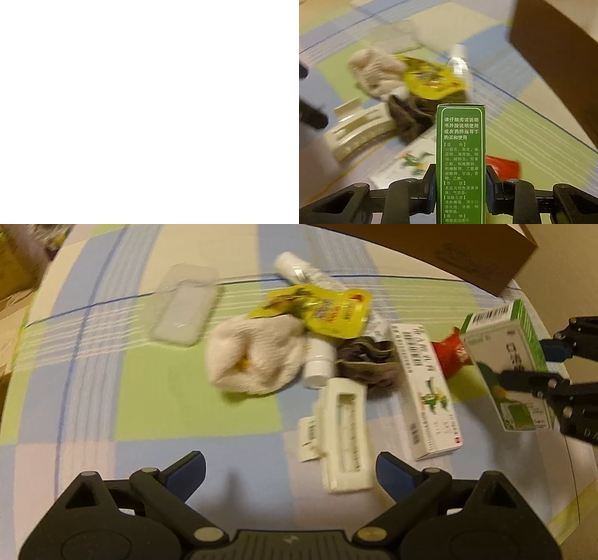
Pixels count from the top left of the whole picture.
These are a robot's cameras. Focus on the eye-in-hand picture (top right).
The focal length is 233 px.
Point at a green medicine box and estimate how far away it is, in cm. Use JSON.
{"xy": [460, 164], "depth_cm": 12.4}
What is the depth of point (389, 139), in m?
0.264
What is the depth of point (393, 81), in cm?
28.7
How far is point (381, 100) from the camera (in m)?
0.301
